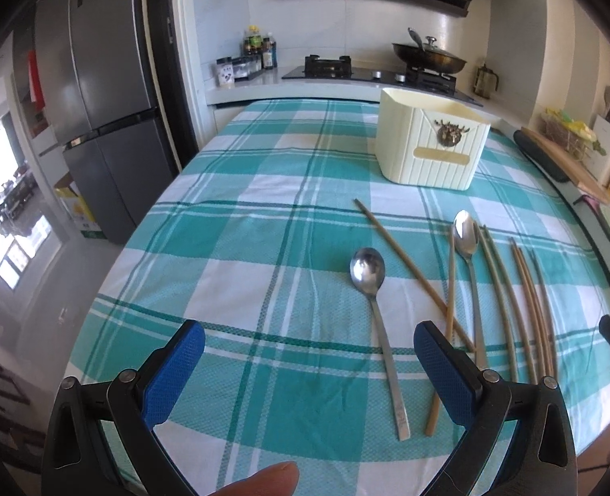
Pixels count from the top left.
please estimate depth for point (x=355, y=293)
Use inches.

9.0 inches.

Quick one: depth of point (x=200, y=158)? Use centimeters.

The camera is 43.4 centimeters from point (x=200, y=158).

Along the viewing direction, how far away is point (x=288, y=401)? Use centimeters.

Roughly 16.3 centimeters.

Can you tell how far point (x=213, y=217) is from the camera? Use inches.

Roughly 12.2 inches.

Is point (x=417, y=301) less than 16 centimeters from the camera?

No

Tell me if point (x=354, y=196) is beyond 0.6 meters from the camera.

No

